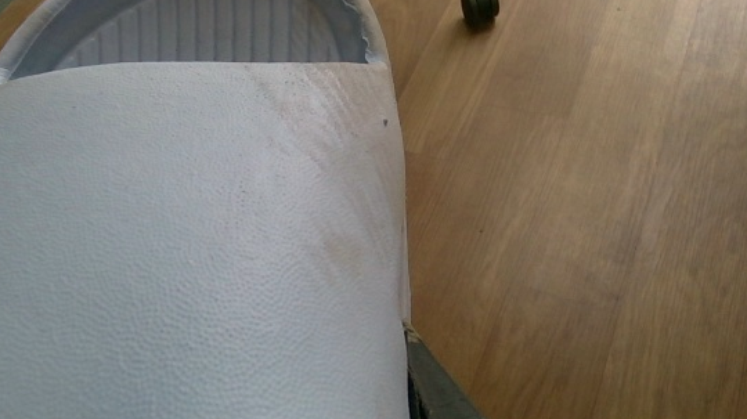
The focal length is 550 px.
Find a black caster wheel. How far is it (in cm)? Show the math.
Pixel: (480, 6)
Edges: (463, 12), (499, 0)
Span in the image = √((499 − 463)² + (12 − 0)²) = 38 px
True span ≈ 4.8 cm
Distance from the camera = focal length × true span / span in the image = 550 × 4.8 / 38 = 69.5 cm
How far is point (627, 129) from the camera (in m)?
0.627
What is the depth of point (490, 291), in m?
0.579
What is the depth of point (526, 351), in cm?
54.1
